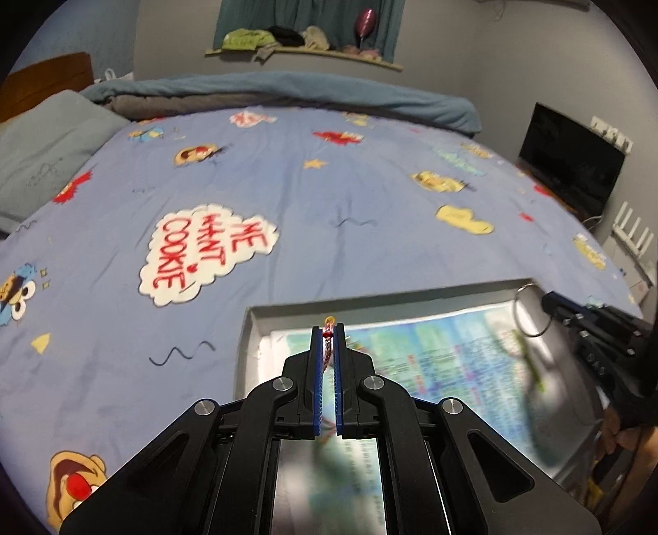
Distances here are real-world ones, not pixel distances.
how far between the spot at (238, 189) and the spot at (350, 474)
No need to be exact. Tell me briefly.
Best guess: 36 centimetres.

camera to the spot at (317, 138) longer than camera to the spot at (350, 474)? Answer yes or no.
yes

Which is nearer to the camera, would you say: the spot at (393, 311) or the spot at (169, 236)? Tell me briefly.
The spot at (393, 311) is closer.

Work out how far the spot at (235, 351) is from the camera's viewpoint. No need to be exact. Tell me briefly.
Maybe 17 centimetres.

